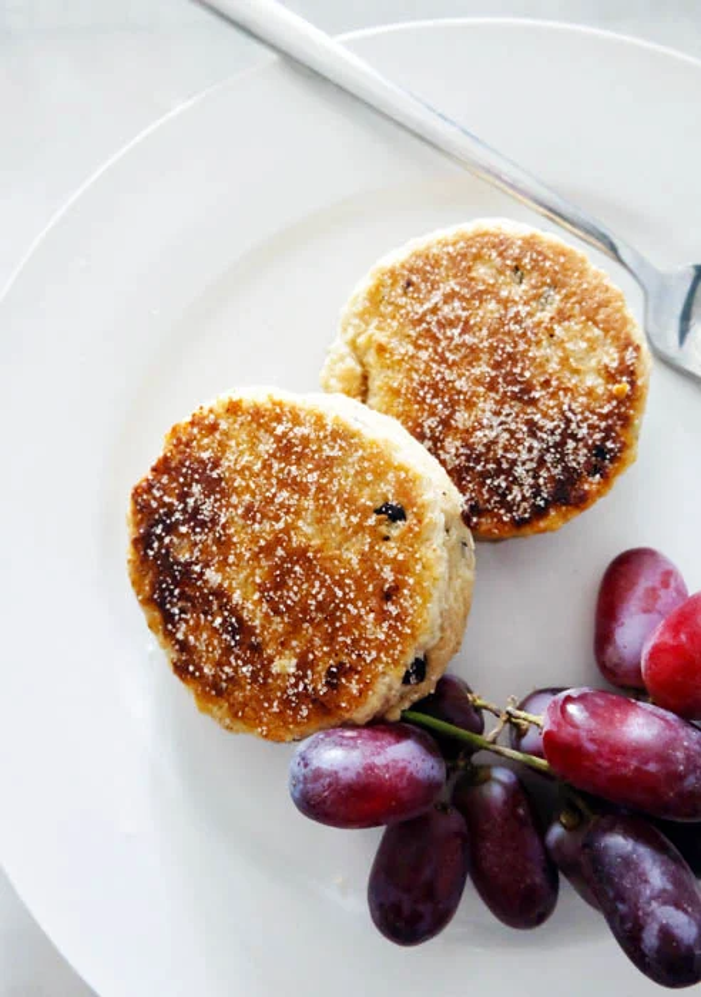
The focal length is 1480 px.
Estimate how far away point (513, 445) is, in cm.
28.2
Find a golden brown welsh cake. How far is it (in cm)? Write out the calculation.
Position in the image: (301, 561)
Edges: (184, 422), (412, 701)
Span in the image = sqrt((412 - 184)^2 + (701 - 422)^2) = 360 px
Physical span ≈ 6.7 cm
Distance = focal length * physical span / span in the image = 1480 * 6.7 / 360 = 27.5 cm
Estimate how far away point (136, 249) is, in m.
0.30
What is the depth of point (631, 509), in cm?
29.5
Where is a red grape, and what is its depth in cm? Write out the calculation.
Position in the image: (506, 848)
Edges: (480, 766), (533, 926)
Span in the image = sqrt((533 - 480)^2 + (926 - 766)^2) = 169 px
Physical span ≈ 3.0 cm
Distance = focal length * physical span / span in the image = 1480 * 3.0 / 169 = 26.3 cm
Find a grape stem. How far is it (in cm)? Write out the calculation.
Position in the image: (475, 739)
Edges: (403, 712), (553, 772)
Span in the image = sqrt((553 - 403)^2 + (772 - 712)^2) = 162 px
Physical span ≈ 2.8 cm
Distance = focal length * physical span / span in the image = 1480 * 2.8 / 162 = 25.6 cm
